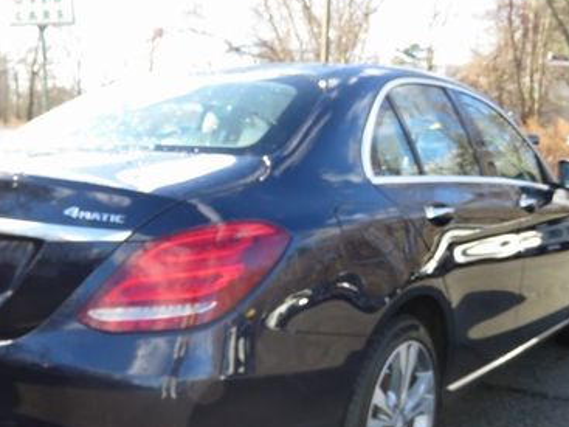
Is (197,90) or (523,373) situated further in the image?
(523,373)

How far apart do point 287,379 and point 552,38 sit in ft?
127

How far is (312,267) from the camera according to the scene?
2184mm

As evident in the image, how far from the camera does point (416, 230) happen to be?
107 inches

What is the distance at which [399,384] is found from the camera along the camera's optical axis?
2.70m

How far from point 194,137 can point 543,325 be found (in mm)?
2246

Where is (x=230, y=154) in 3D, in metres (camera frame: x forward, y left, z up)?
(2.43, 0.17, 0.18)

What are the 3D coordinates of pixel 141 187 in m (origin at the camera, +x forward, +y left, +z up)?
(2.08, 0.38, 0.07)

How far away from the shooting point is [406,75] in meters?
3.20

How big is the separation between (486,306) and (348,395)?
1.13 meters

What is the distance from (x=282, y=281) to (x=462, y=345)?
1.27 meters

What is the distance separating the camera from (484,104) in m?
3.92

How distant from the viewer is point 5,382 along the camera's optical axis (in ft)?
6.41

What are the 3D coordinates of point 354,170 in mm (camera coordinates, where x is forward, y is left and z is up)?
(2547, -222, 138)

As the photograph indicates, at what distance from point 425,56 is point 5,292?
3010 centimetres

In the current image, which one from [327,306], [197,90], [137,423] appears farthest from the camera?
[197,90]

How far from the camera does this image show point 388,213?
258cm

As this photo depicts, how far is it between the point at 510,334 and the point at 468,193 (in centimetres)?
79

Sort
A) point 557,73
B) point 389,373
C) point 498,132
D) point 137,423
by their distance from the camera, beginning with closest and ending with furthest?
point 137,423 < point 389,373 < point 498,132 < point 557,73

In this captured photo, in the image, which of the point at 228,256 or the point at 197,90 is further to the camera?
the point at 197,90

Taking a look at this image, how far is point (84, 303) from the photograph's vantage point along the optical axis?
1924 mm

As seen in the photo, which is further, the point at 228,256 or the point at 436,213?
the point at 436,213

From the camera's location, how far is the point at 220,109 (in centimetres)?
289
